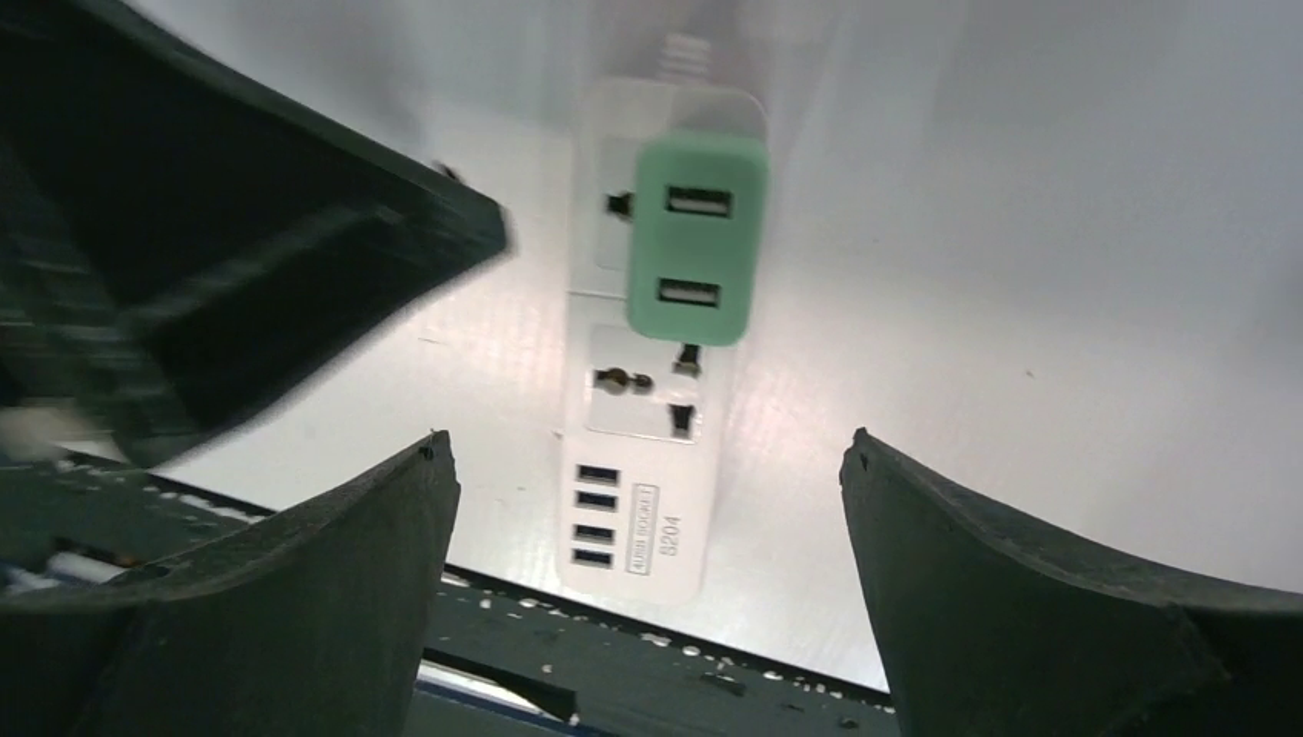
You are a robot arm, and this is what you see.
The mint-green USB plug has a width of 0.026 meters.
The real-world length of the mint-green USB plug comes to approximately 0.042 meters.
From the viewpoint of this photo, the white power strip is 0.198 meters away.
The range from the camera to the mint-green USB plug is 0.134 meters.
